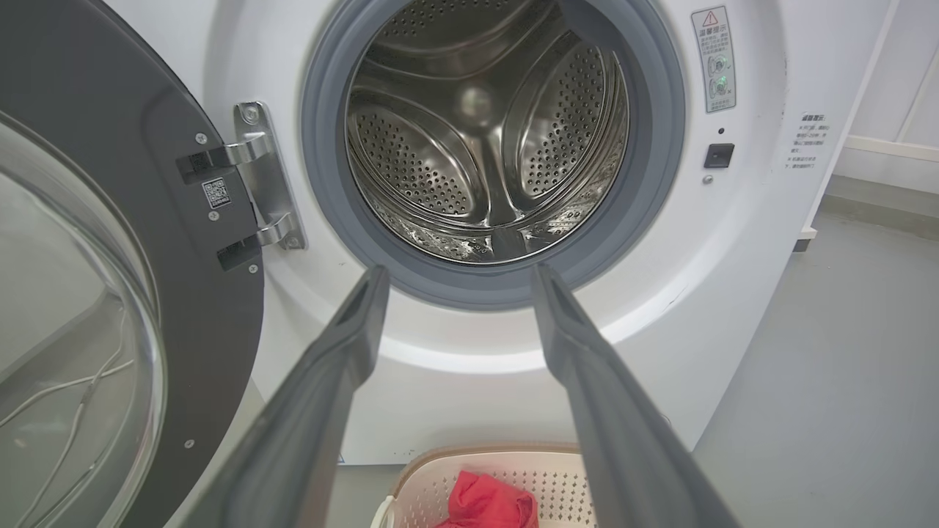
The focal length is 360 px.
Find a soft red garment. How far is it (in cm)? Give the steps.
Pixel: (487, 504)
Endpoints: (449, 499), (535, 499)
Size in pixels = 535 - 449 = 86 px
Physical size ~ 10.1 cm
Depth = focal length * physical size / size in pixels = 360 * 10.1 / 86 = 42.3 cm
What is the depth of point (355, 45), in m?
0.282
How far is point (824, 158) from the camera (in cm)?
30.5
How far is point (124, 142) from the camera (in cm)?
22.1
